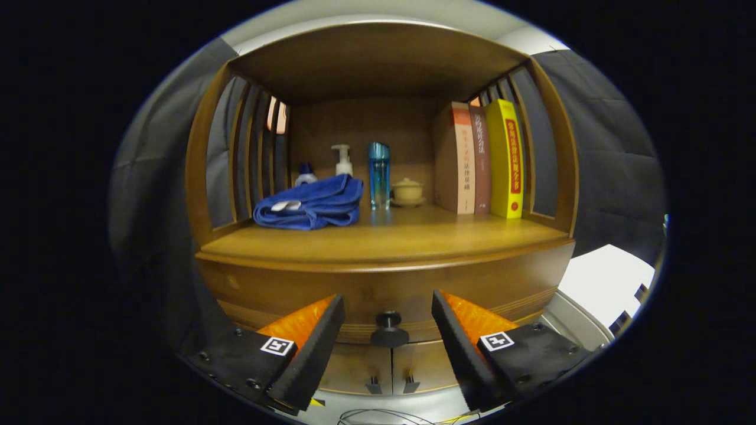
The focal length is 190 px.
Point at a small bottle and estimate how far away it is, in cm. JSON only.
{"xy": [305, 174], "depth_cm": 48.4}
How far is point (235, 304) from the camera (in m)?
0.187
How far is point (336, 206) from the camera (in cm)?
29.9
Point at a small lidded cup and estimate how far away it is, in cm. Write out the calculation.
Position in the image: (407, 192)
Opposite edges: (391, 192), (422, 192)
Size in the image = 422 - 391 = 31 px
Physical size ≈ 7.6 cm
Depth = focal length · physical size / size in the image = 190 · 7.6 / 31 = 46.6 cm
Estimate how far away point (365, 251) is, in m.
0.205
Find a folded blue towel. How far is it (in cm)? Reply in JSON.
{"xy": [310, 206], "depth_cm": 28.9}
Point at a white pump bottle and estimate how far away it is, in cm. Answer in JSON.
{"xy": [342, 160], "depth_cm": 48.5}
